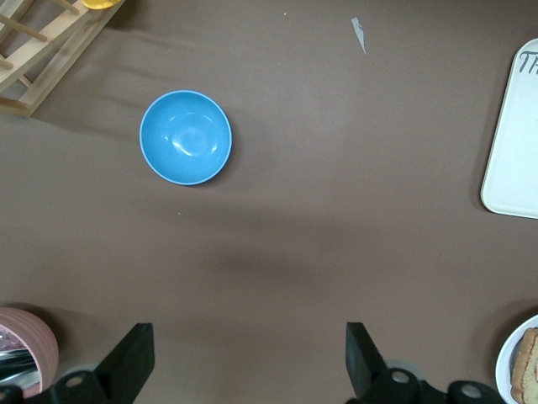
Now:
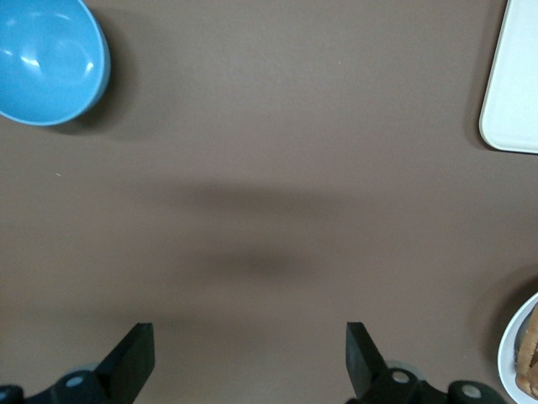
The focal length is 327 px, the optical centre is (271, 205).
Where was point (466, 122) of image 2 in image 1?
[471, 191]
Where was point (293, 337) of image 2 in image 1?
[337, 343]
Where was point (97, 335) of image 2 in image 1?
[192, 332]
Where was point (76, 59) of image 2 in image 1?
[204, 143]
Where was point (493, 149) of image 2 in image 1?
[491, 212]
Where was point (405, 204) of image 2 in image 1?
[425, 248]
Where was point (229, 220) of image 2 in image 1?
[296, 253]
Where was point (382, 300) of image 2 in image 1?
[406, 319]
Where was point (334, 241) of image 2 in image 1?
[372, 273]
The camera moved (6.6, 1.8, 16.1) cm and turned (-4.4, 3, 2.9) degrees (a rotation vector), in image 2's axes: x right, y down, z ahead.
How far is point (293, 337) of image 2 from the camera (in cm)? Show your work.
In image 1: (337, 343)
Lens distortion: small
With the camera's turn undone = (337, 343) rotated by (4.4, -3, -2.9) degrees = (324, 310)
Disparity in x = 324 - 293 = 31 px
Pixels from centre = 324 - 271 = 53 px
Depth = (focal length · move right - pixels from centre · move ahead) / disparity = (327 · 6.6 - 53 · 16.1) / 31 = (2158.2 - 853.3) / 31 = 1304.9 / 31 = 42.1 cm
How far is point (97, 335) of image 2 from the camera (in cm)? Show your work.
In image 1: (192, 332)
Lens distortion: small
With the camera's turn undone = (192, 332) rotated by (4.4, -3, -2.9) degrees = (182, 310)
Disparity in x = 182 - 97 = 85 px
Pixels from centre = 182 - 271 = -89 px
Depth = (focal length · move right - pixels from centre · move ahead) / disparity = (327 · 6.6 - (-89) · 16.1) / 85 = (2158.2 - (-1432.9)) / 85 = 3591.1 / 85 = 42.2 cm
